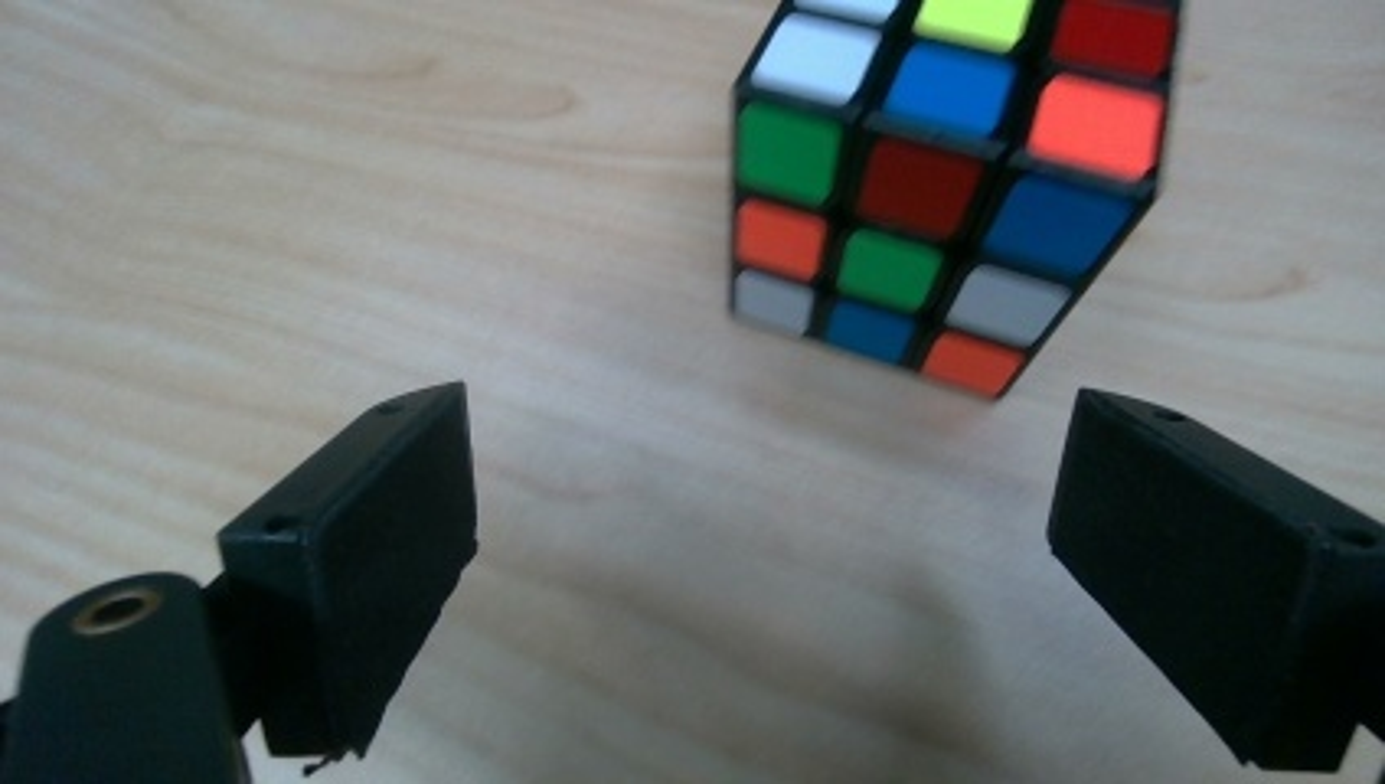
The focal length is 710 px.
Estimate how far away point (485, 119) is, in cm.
17.6
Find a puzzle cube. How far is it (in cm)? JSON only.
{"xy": [948, 122], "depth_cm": 9.2}
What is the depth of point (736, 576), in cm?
12.1
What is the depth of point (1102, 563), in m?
0.083
